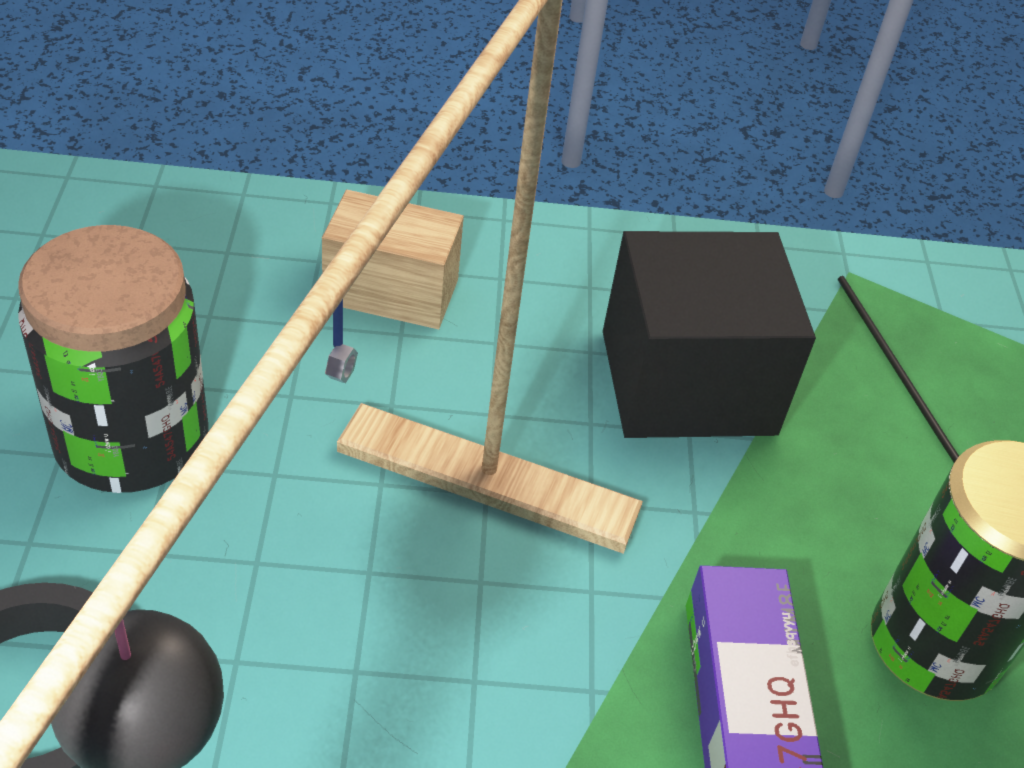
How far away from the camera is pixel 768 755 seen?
0.552 m

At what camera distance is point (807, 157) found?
191.4 centimetres

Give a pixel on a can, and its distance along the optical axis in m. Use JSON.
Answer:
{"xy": [960, 581], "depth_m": 0.560}

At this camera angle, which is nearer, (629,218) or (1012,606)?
(1012,606)

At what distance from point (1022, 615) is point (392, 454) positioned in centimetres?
31.2

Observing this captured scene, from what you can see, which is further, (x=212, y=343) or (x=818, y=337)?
(x=818, y=337)

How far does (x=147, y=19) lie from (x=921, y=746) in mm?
1737

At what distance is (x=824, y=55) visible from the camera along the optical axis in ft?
6.907

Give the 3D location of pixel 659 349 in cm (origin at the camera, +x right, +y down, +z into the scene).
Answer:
(7.5, -1.8, 66.1)

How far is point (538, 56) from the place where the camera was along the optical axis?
48.8 cm

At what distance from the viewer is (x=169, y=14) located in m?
2.006

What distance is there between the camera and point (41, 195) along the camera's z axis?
2.635 ft

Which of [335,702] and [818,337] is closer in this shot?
[335,702]

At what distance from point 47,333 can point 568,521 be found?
10.46 inches

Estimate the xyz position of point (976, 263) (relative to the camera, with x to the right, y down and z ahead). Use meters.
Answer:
(0.303, -0.078, 0.845)

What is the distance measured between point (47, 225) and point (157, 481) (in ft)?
0.728

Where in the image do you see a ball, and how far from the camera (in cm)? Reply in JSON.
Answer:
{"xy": [144, 698], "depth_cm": 28.8}

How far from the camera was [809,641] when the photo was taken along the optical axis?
2.084 feet

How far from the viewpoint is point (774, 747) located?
1.819 ft
